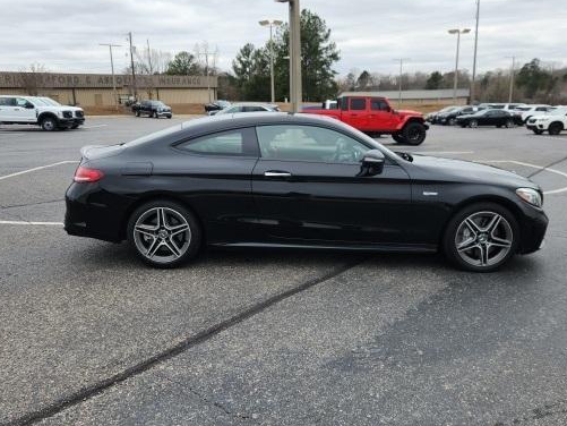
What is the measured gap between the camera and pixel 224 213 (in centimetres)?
497

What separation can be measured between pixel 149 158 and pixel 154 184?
29cm

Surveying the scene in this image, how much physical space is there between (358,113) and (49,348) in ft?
61.9

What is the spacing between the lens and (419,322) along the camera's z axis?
386 cm

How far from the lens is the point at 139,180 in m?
4.97

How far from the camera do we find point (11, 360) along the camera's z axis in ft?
10.9

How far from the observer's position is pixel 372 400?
9.45 feet

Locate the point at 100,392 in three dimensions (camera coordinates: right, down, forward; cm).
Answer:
(-101, 99, 296)

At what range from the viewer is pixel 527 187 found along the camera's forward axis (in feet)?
16.3

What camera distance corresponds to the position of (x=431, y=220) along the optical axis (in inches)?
194

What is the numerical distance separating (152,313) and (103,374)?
0.91 m

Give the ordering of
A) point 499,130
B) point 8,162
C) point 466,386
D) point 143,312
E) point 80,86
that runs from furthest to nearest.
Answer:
point 80,86, point 499,130, point 8,162, point 143,312, point 466,386

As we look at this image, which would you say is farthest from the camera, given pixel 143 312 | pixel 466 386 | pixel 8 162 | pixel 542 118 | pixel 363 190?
pixel 542 118

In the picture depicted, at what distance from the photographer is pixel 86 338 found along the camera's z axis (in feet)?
11.9

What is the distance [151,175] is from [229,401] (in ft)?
8.74

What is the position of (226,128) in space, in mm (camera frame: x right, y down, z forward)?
(-539, -807, 5132)

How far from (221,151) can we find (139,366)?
7.91ft

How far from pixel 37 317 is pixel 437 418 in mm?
2883

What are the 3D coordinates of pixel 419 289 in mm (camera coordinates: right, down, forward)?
(1160, 652, 4510)

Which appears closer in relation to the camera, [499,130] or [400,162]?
[400,162]

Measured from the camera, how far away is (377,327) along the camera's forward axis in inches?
148

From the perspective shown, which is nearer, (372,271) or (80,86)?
(372,271)

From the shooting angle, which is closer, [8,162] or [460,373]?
[460,373]
